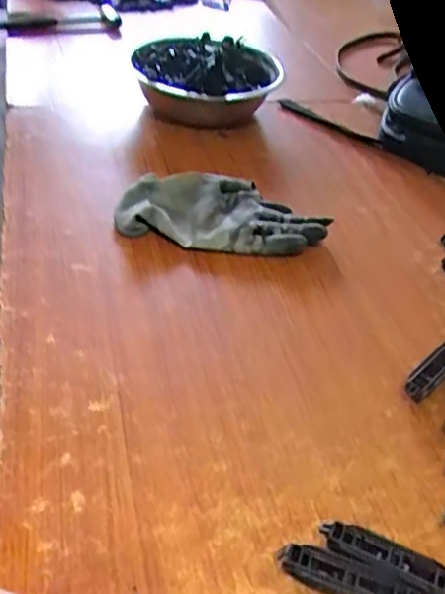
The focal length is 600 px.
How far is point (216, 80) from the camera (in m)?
0.768
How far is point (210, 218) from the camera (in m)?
0.591
